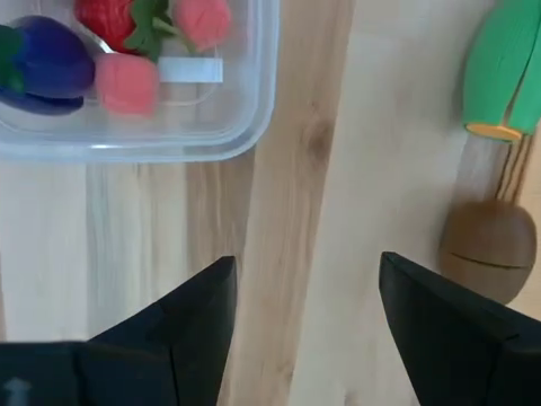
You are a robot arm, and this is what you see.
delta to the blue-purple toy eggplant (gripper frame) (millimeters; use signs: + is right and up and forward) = [-95, 59, 35]
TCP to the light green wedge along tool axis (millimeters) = 92
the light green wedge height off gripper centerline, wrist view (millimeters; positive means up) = 64
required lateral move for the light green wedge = right
